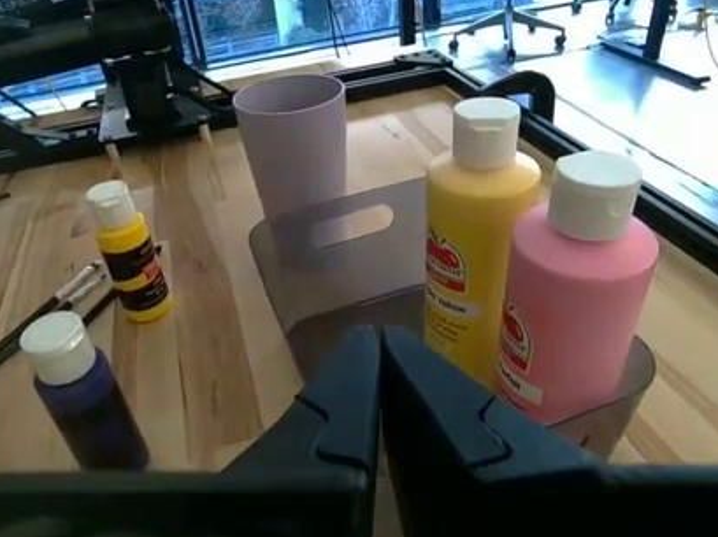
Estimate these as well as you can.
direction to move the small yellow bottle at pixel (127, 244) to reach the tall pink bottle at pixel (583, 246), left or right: right
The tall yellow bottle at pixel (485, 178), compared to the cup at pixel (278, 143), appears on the right side in the image.
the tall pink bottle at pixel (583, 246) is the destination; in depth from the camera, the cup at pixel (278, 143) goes closer
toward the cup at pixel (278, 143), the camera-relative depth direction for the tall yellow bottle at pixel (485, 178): farther
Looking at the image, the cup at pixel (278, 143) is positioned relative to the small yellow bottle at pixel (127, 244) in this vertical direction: up.
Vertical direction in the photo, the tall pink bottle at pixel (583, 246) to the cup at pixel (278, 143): up.
